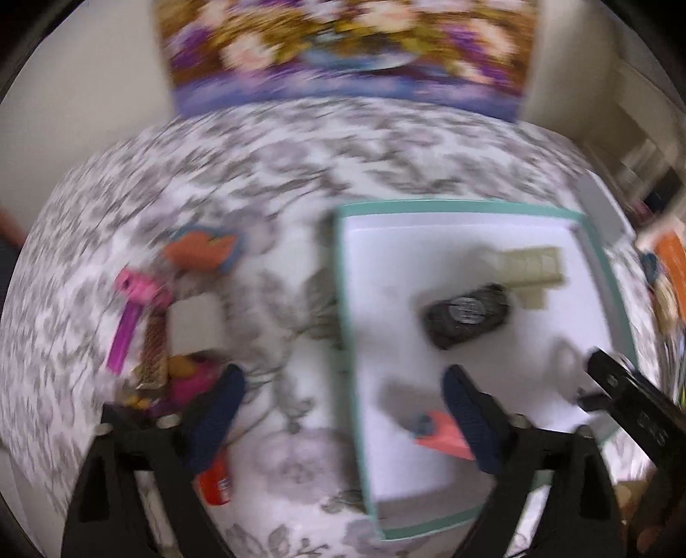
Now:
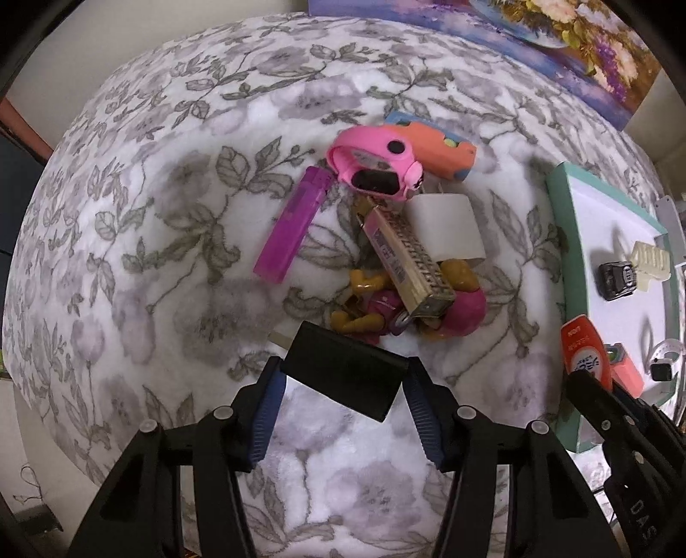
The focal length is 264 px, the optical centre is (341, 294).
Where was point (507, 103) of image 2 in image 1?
[317, 159]
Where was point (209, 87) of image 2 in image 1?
[102, 215]
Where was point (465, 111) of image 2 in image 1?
[259, 192]
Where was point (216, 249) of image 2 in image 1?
[96, 351]
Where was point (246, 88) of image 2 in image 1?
[119, 216]
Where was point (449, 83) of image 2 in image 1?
[256, 164]
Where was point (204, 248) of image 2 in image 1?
[91, 351]
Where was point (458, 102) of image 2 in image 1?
[257, 184]
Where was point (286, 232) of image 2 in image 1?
[118, 341]
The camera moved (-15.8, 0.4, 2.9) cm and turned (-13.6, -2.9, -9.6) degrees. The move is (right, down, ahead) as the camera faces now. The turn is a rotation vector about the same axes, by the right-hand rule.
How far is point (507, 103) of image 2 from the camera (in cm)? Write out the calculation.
In image 1: (317, 159)
Lens distortion: too large to triangulate
Estimated depth ≈ 18.1 cm
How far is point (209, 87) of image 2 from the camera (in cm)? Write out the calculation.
In image 1: (102, 215)
Lens distortion: too large to triangulate
Estimated depth ≈ 19.3 cm
